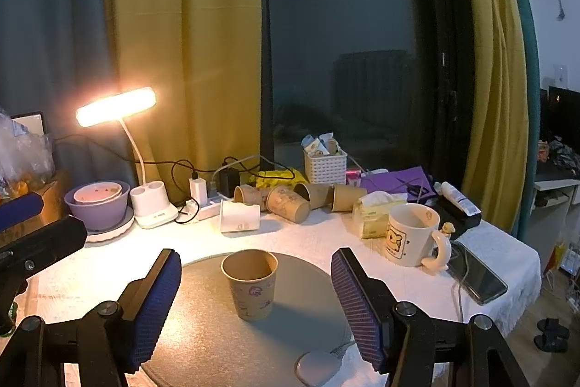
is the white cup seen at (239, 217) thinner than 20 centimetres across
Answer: Yes.
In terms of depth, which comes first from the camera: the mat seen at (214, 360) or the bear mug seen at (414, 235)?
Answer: The mat.
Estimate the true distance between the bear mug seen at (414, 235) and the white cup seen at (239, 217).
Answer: 34.3 centimetres.
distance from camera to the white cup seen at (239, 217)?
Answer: 58.2 centimetres.
